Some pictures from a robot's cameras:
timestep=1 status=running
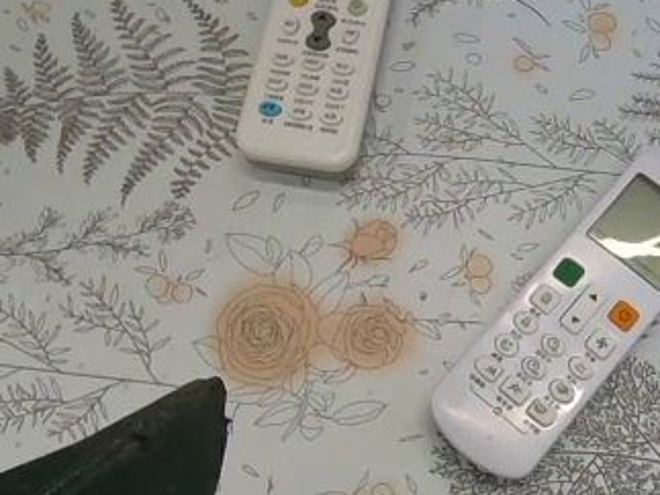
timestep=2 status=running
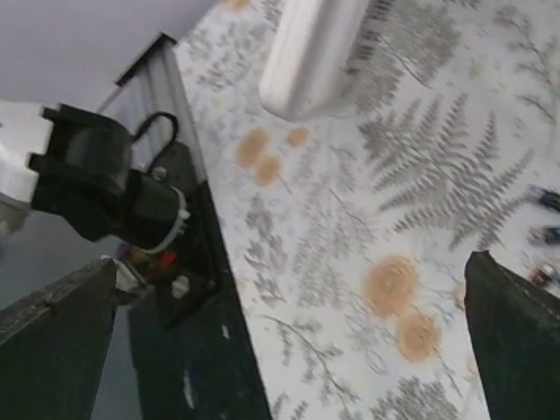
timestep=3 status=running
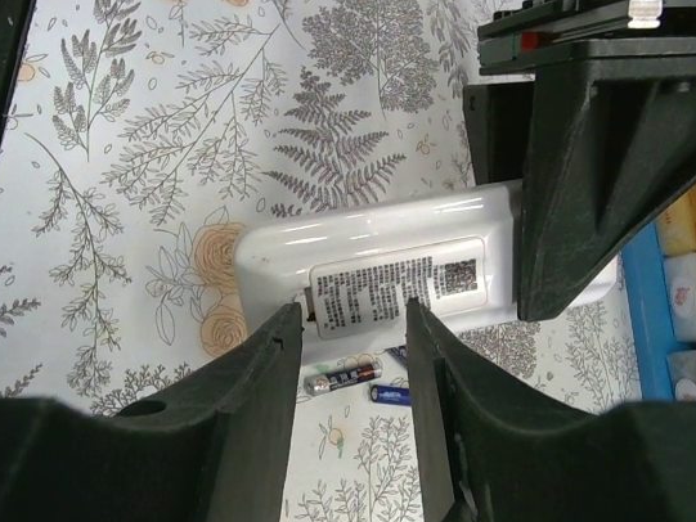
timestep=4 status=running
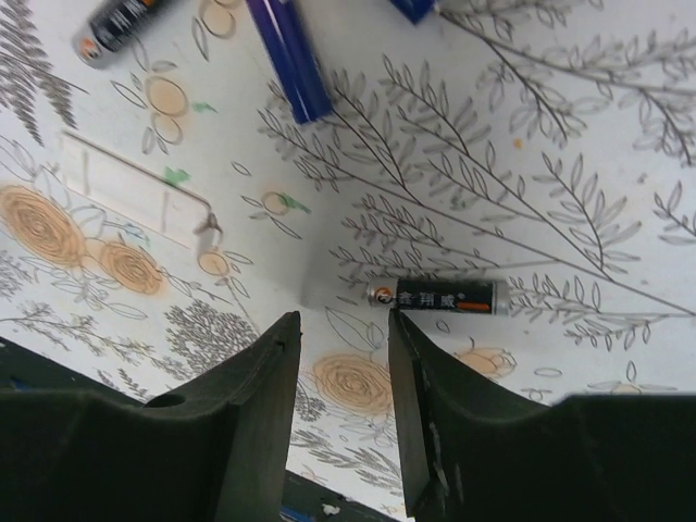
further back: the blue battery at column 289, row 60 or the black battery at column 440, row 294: The black battery.
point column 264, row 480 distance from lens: 87mm.
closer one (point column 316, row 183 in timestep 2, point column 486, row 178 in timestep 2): Point column 486, row 178 in timestep 2.
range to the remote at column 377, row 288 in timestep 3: 155mm.
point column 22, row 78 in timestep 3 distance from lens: 252mm.
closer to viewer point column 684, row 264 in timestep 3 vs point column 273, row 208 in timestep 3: Point column 273, row 208 in timestep 3.
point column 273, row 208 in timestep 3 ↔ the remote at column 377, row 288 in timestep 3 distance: 153mm.
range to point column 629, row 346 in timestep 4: 130mm.
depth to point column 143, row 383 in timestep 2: 520mm.
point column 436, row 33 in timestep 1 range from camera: 362mm.
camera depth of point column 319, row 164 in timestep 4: 121mm.
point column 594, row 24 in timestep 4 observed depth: 85mm.
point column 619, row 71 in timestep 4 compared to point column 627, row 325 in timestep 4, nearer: Point column 619, row 71 in timestep 4.
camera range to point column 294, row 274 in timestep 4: 151mm.
